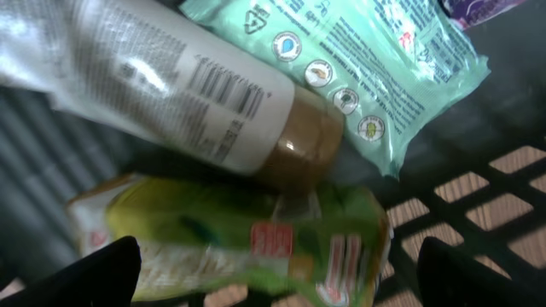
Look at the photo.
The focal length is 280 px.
fingertip-to-green pack at (231, 239) lateral offset - 0.7 inches left
TCP advance needed to reach the white bottle at (163, 78) - 1.4 inches
the white bottle at (163, 78) L-R distance from jaws - 1.6 inches left
the white bottle at (163, 78) up/down offset (gripper frame) - 2.1 inches up
the green pack at (231, 239) depth along approach from the fingertips - 0.7 inches
